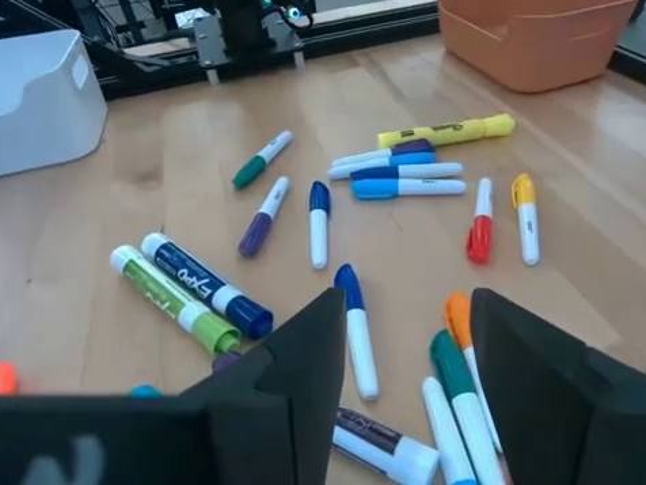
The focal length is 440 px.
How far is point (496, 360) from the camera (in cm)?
8.9
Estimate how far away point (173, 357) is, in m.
0.25
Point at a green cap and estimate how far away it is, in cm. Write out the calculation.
Position in the image: (447, 357)
Endpoints: (436, 334), (462, 392)
Apparent size = √((462 − 436)² + (392 − 334)²) = 64 px
Real size ≈ 3.3 cm
Distance from the camera = focal length × real size / apparent size = 440 × 3.3 / 64 = 22.7 cm
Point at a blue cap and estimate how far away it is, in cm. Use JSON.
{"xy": [345, 276], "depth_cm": 26.8}
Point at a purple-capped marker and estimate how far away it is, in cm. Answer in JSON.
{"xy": [259, 226], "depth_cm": 31.3}
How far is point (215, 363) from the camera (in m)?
0.24
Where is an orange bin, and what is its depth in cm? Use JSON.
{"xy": [538, 41], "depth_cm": 40.5}
